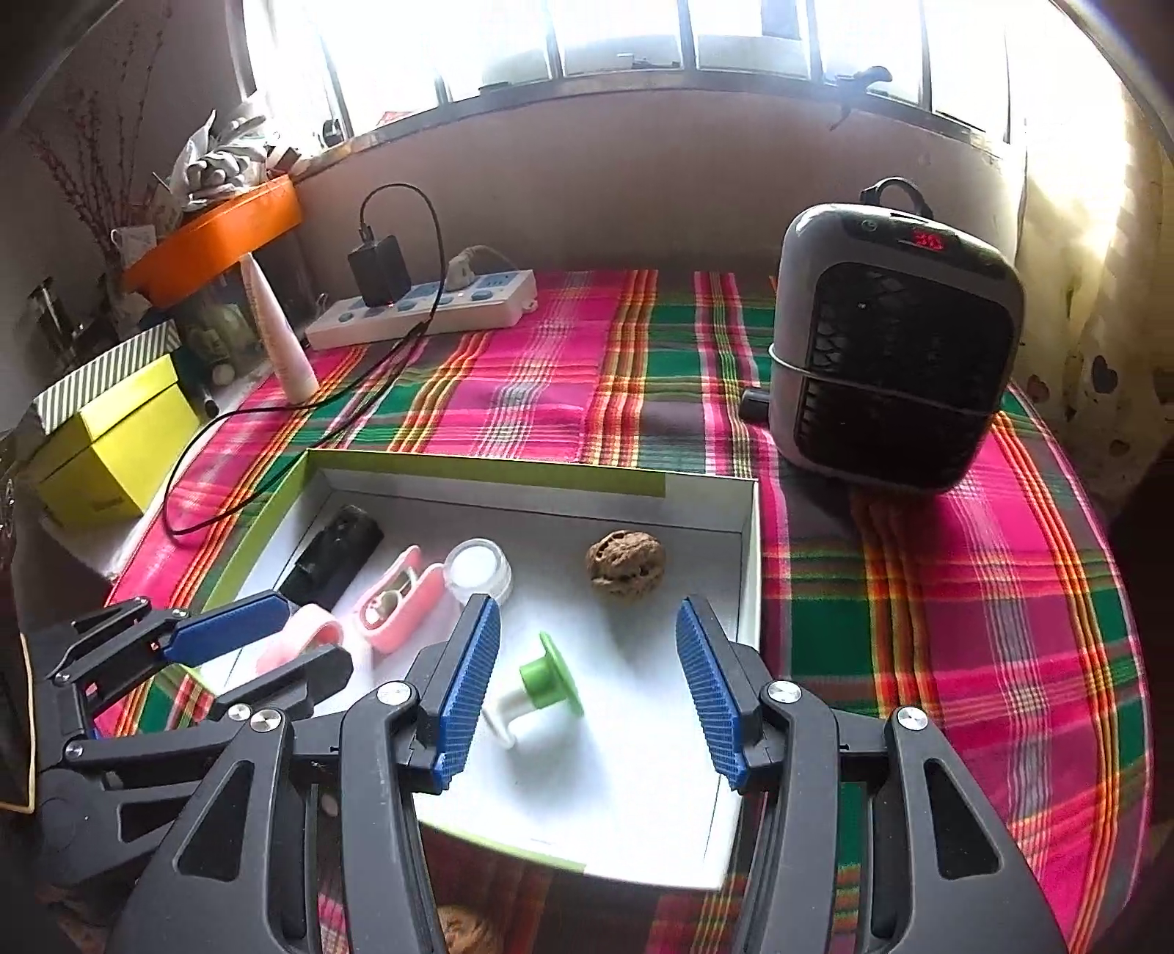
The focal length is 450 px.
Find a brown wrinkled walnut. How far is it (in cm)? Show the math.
Location: (625, 564)
Opposite edges: (586, 563), (665, 563)
Size in pixels = 665 - 586 = 79 px
Actual size ~ 3.0 cm
Distance = focal length * actual size / size in pixels = 450 * 3.0 / 79 = 17.1 cm
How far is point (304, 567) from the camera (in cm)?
18.7
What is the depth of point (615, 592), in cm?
16.7
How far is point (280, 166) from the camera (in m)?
0.355
